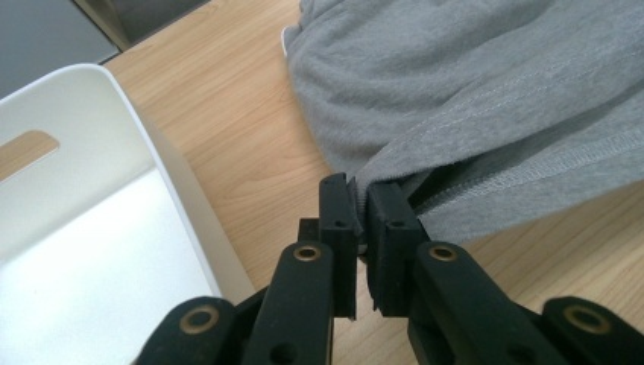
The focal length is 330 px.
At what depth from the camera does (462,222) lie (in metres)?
0.113

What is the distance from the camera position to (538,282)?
177 mm

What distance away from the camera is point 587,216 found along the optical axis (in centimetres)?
18.7

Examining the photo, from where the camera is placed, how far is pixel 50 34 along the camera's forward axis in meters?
1.138

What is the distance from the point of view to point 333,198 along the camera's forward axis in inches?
3.79

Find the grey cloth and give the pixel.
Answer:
(470,114)

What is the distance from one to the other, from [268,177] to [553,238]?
18.4 cm

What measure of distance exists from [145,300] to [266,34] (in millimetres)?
253

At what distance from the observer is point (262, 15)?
334mm

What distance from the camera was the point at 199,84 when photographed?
30.7 centimetres

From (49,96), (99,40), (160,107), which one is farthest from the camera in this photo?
(99,40)

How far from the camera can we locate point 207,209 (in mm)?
210

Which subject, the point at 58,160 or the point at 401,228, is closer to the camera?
the point at 401,228

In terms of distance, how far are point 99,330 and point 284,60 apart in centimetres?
25.1

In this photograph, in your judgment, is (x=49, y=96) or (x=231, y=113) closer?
(x=49, y=96)

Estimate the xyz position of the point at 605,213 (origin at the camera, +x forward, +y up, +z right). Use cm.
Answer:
(18.5, -1.8, 16.0)

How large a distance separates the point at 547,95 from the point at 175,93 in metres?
0.293

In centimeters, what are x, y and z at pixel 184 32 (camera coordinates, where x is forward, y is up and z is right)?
(35.0, 16.0, -14.8)
